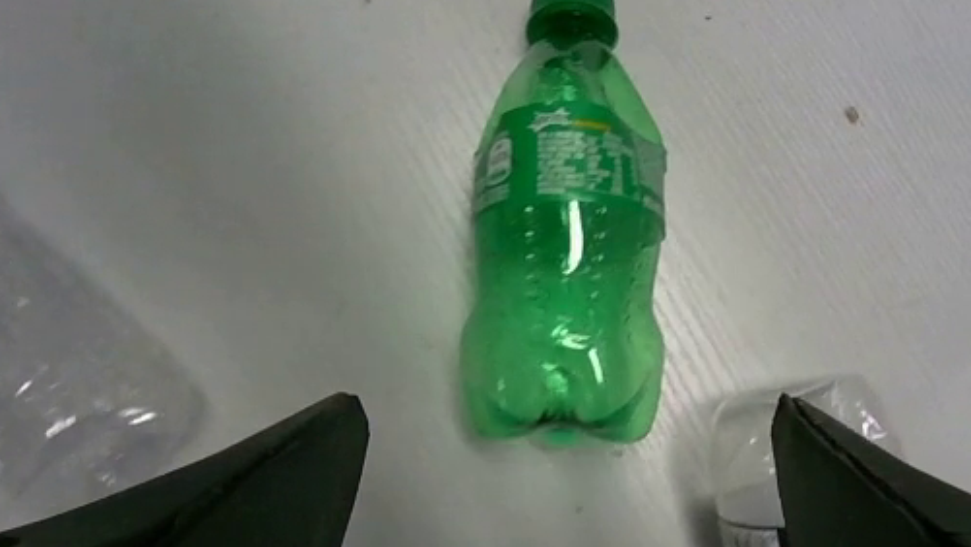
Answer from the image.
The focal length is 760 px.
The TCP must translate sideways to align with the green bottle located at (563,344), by 0.004 m to the left.
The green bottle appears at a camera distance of 0.215 m.
